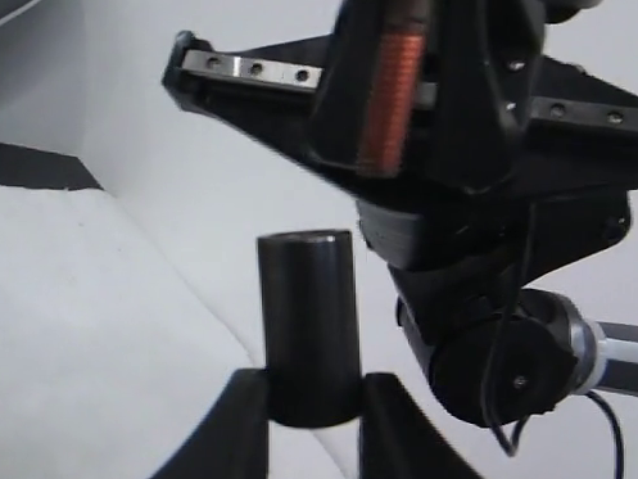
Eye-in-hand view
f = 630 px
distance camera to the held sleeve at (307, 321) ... 110 mm
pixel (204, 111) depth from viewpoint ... 204 mm
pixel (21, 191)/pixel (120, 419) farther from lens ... pixel (21, 191)
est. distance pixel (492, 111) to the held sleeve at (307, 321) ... 85 mm
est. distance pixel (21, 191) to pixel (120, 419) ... 295 mm
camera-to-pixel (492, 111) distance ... 163 mm
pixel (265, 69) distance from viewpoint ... 196 mm
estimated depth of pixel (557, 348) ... 260 mm
